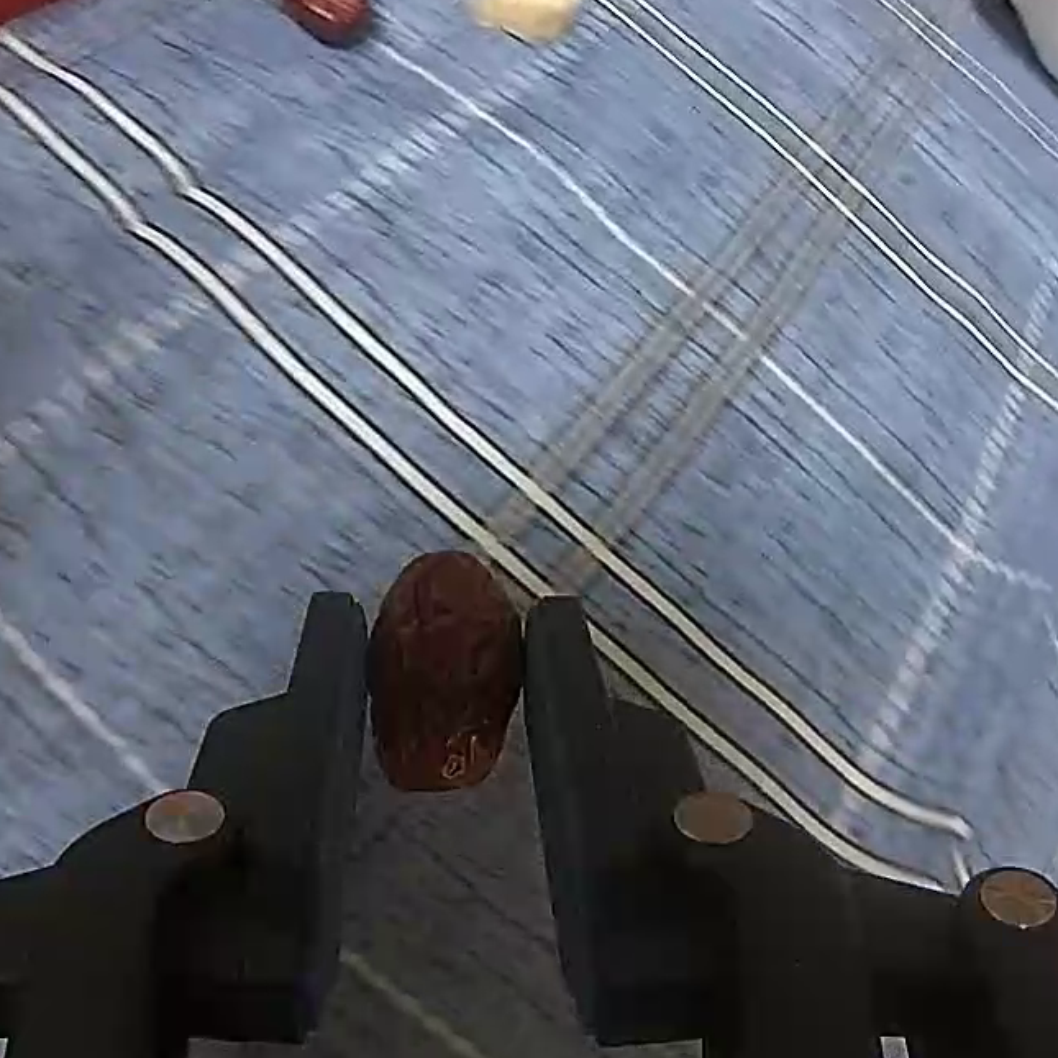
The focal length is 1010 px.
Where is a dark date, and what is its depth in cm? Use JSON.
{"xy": [445, 694], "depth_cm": 11.7}
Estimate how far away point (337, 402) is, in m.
0.184
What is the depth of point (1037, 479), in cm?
23.5
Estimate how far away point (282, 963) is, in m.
0.067
